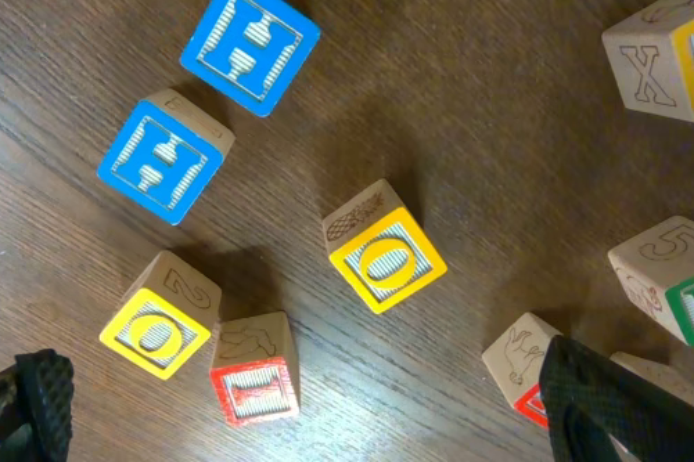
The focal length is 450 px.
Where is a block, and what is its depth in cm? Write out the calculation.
Pixel: (254, 40)
Edges: (205, 14), (295, 74)
Apparent size = √((295 - 205)² + (74 - 14)²) = 108 px
True size ≈ 2.9 cm
Depth = focal length · true size / apparent size = 450 · 2.9 / 108 = 12.1 cm
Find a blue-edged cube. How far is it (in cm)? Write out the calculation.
Pixel: (171, 148)
Edges: (123, 126), (207, 182)
Apparent size = √((207 - 123)² + (182 - 126)²) = 101 px
True size ≈ 3.0 cm
Depth = focal length · true size / apparent size = 450 · 3.0 / 101 = 13.4 cm
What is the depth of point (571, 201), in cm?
17.5
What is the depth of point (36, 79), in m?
0.157
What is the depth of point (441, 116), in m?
0.163
